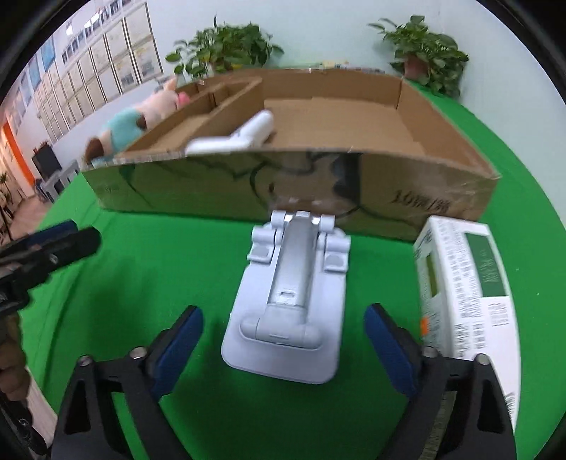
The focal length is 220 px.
What is the true 3D distance from the spot at pixel (199, 207) to the shallow cardboard box at pixel (198, 188)? Use a full sentence.
The spot at pixel (199, 207) and the shallow cardboard box at pixel (198, 188) are 0.025 m apart.

Give a pixel on the folded white stand, and its distance along the optical axis in meters.
(294, 297), 0.114 m

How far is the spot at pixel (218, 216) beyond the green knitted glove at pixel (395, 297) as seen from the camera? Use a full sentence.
I can't answer that: there isn't a green knitted glove in the photo.

